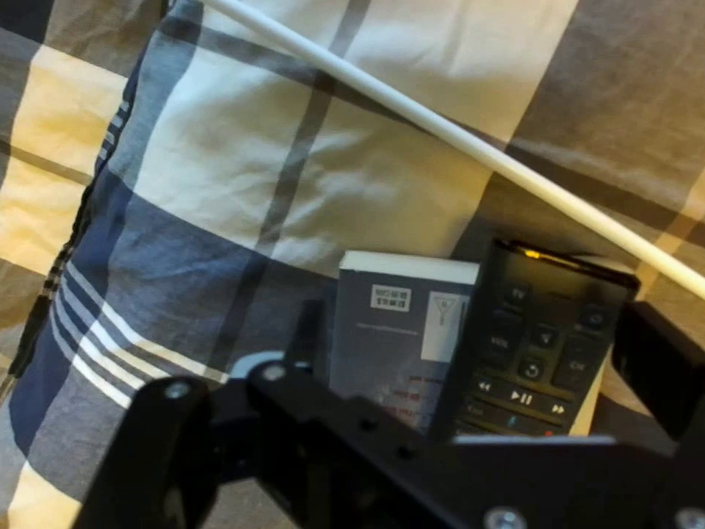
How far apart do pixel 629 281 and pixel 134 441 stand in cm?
15.9

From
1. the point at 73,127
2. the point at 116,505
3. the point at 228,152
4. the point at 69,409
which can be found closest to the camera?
the point at 116,505

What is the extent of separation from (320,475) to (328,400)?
0.013 metres

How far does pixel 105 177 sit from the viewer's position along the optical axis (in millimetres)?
290

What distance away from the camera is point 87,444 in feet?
0.893

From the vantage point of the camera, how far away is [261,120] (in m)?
0.228

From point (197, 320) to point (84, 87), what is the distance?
234mm

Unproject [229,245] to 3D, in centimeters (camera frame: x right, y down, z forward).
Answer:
(-5.5, -0.9, 24.1)

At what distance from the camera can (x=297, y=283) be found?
0.238 meters

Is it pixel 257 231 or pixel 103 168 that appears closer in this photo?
pixel 257 231

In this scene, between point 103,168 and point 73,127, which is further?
point 73,127

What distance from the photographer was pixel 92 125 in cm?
38.7

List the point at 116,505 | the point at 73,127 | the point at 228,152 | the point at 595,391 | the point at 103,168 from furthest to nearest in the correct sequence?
the point at 73,127
the point at 103,168
the point at 228,152
the point at 595,391
the point at 116,505

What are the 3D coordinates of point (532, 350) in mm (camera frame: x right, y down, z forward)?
(63, 30, 186)

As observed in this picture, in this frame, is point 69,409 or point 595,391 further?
point 69,409

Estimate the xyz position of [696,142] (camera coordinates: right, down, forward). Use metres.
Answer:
(0.130, -0.046, 0.200)

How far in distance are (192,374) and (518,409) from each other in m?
0.149

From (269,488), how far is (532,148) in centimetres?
15.8

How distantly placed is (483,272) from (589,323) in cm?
3.9

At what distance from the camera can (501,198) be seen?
0.218 metres

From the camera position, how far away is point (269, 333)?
0.806ft

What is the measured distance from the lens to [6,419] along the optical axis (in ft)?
1.046

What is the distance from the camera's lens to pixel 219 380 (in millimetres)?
253
